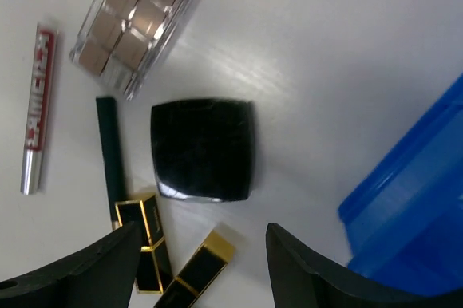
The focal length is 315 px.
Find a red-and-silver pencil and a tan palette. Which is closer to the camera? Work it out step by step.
Red-and-silver pencil: at (37, 103), depth ≈ 23.2 cm
Tan palette: at (123, 36), depth ≈ 20.0 cm
Comparison: 20.0 < 23.2
Closer: tan palette
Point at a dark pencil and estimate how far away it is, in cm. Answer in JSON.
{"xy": [112, 159], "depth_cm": 22.9}
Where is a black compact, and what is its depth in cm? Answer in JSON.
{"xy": [203, 149], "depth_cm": 19.8}
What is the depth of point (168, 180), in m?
0.21
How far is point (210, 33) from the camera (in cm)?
19.4
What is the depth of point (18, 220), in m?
0.28
